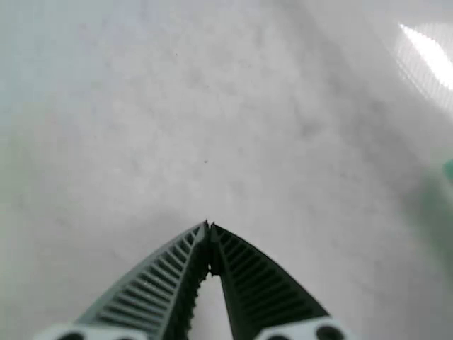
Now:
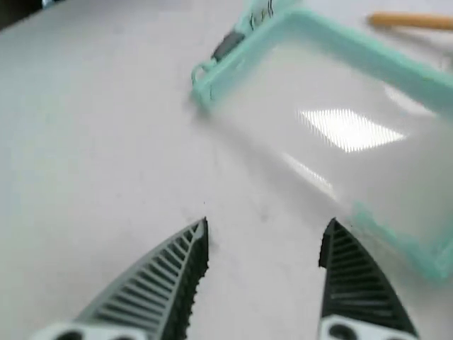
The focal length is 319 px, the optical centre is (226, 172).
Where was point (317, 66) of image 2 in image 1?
out of view
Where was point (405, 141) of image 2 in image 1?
out of view
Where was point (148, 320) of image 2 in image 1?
on the gripper
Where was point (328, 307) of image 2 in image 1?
on the gripper
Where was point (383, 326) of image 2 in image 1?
on the gripper
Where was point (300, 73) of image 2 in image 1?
out of view
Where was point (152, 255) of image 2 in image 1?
on the gripper
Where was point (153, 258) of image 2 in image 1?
on the gripper
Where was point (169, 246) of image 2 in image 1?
on the gripper
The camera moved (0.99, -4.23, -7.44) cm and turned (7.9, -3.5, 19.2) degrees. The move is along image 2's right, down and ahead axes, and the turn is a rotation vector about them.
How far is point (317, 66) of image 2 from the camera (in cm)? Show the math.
Same point in image 1: out of view, so can't triangulate
Depth ~ 25.2 cm
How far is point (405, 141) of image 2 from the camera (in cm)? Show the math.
Same point in image 1: out of view, so can't triangulate
Depth ~ 21.8 cm
